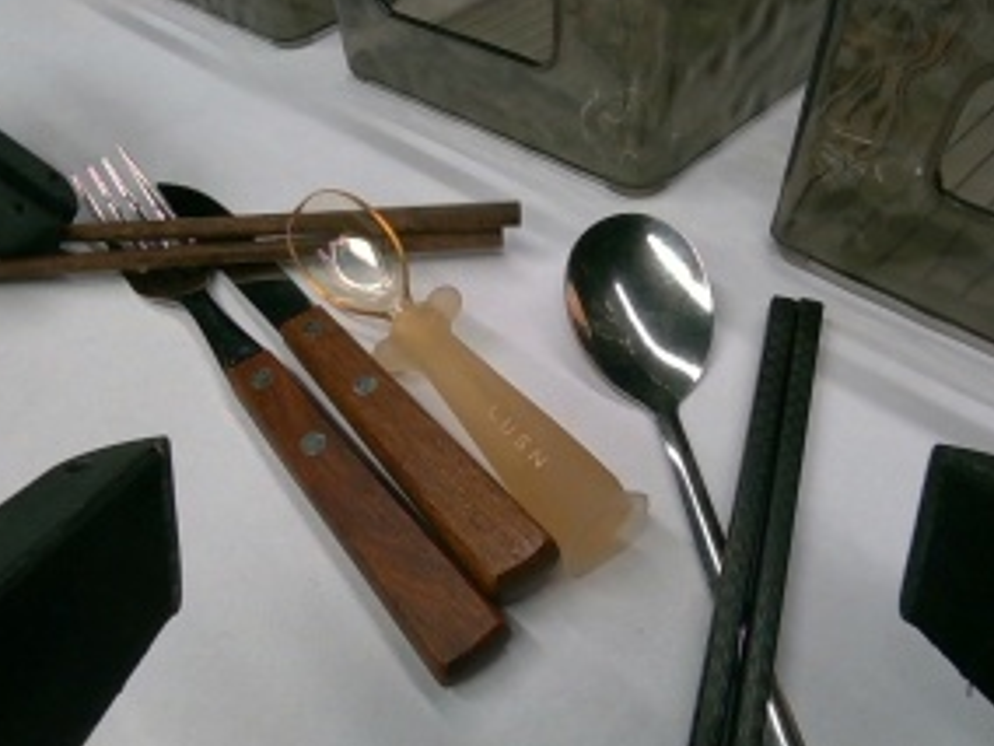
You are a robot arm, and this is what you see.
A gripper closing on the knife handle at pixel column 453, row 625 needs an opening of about 1.4 cm.
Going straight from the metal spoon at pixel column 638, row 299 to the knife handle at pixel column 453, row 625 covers 9.3 cm.
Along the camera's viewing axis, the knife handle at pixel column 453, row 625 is 13.7 cm out.
